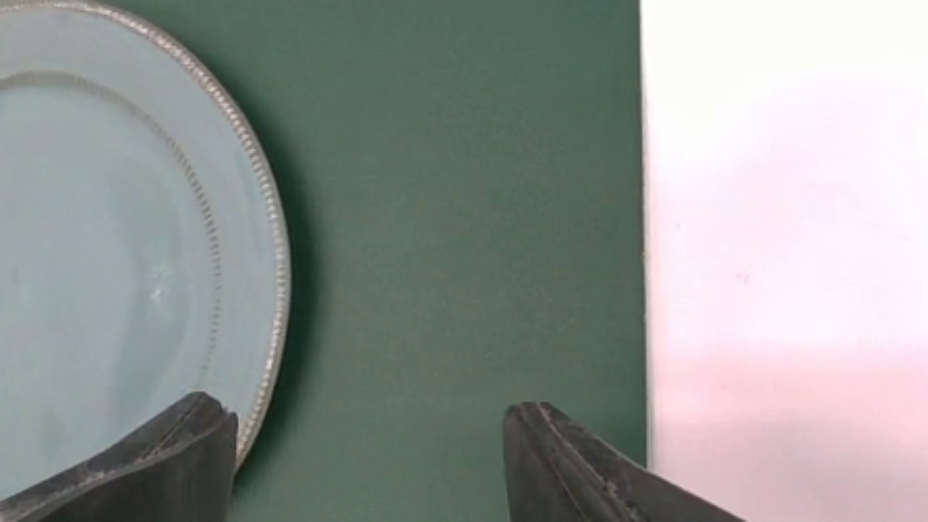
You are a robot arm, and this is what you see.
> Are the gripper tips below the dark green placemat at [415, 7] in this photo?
Yes.
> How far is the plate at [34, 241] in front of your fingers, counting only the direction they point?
Something like 5.5 inches.
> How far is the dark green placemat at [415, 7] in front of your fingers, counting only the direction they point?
Something like 7.4 inches.
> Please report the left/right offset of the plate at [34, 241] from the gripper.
Roughly 5.2 inches to the left.
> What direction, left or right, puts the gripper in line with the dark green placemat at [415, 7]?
Confirmed: right.
